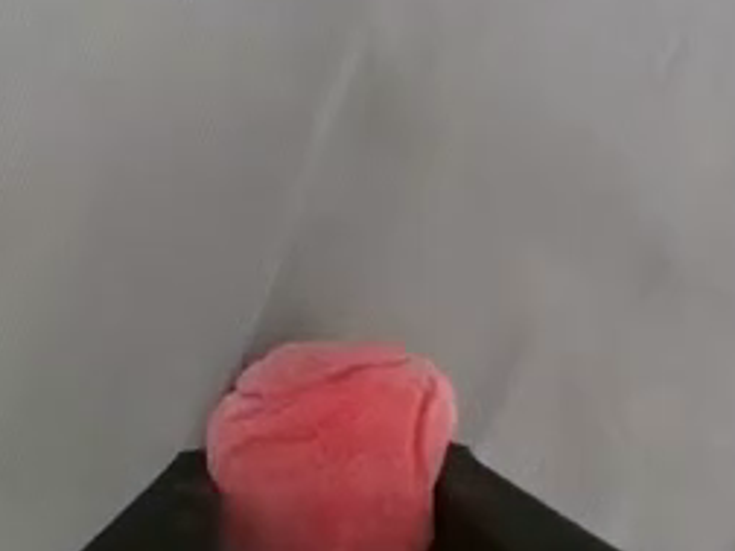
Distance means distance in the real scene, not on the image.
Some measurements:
point [488, 179] to point [675, 392] straight line: 38 mm.
viewer distance to point [675, 392]: 130 mm.
nearest pick (point [497, 132], point [220, 529]): Point [220, 529].
point [704, 301] observed depth: 130 mm.
point [123, 374] depth (from camera): 112 mm.
range to point [488, 179]: 122 mm.
camera depth of point [304, 27]: 115 mm.
